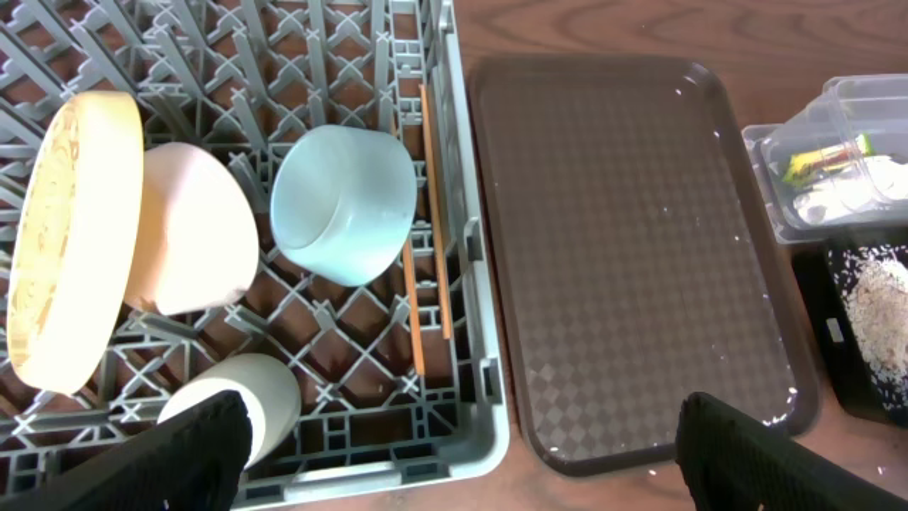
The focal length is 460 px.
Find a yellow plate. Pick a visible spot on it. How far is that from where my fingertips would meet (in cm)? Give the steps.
Where the fingertips would meet: pixel (452, 419), depth ≈ 9.5 cm
Yellow plate: pixel (57, 243), depth ≈ 24.3 cm
Ahead = object depth - fingertip depth = 24.3 - 9.5 = 14.8 cm
Right of the fingertips ≈ -21.3 cm
Down from the fingertips ≈ -4.1 cm
Total distance = √(ahead² + right² + down²) = √(14.8² + (-21.3)² + (-4.1)²) = 26.3 cm
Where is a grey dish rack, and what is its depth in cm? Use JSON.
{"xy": [468, 426], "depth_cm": 34.4}
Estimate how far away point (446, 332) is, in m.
0.378
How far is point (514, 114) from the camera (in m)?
0.467
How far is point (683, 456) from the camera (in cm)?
9.1
